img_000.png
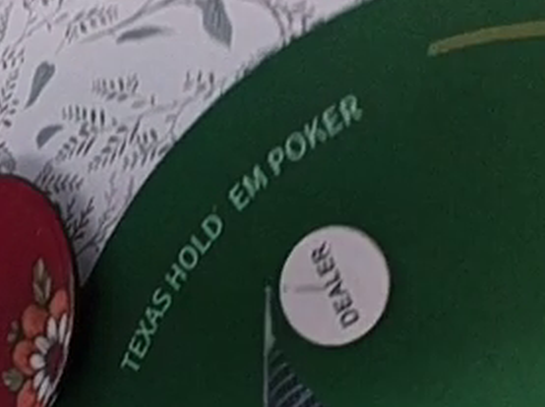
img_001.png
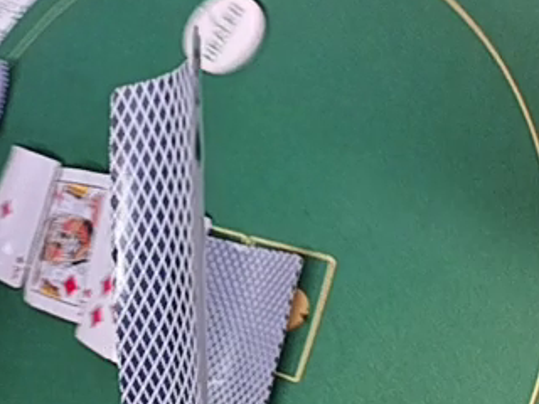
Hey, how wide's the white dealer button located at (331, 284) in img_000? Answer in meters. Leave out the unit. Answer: 0.048
